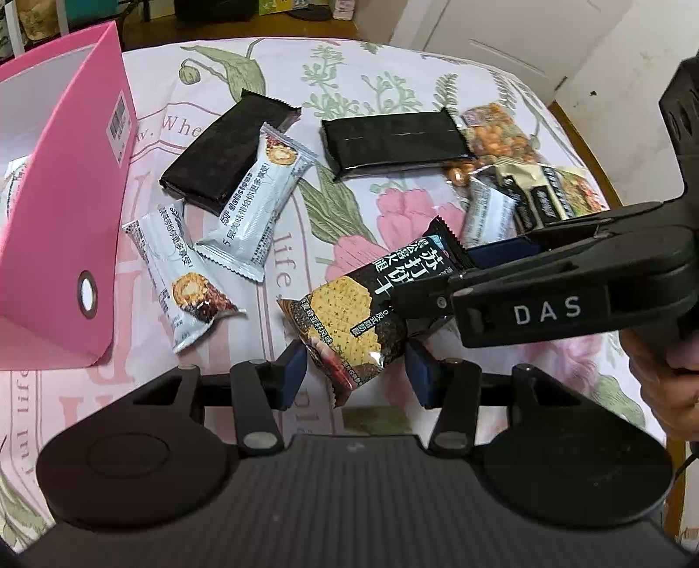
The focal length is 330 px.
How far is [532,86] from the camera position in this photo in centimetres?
125.6

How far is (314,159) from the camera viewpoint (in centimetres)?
23.7

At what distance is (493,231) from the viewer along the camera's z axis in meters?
0.232

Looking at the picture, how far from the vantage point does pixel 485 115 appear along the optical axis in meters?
0.298

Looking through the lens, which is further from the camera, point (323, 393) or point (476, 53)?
point (476, 53)

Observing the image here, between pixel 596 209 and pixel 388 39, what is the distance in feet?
3.777

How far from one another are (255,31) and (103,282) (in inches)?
54.54

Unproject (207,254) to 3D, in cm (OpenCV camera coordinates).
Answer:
(-9.0, -0.9, 18.9)

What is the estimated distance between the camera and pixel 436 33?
991 mm

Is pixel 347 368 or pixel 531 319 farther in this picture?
pixel 347 368

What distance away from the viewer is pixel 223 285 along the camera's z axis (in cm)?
18.7

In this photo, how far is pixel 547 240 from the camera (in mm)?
164

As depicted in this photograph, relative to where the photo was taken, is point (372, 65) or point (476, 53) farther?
point (476, 53)

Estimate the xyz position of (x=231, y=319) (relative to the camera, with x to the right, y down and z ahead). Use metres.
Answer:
(-0.070, 0.029, 0.178)

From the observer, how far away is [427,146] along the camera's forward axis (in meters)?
0.251

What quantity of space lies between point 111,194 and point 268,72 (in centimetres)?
20.7

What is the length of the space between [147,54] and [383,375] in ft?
1.418

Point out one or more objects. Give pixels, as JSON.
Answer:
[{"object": "pink box", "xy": [65, 218]}]
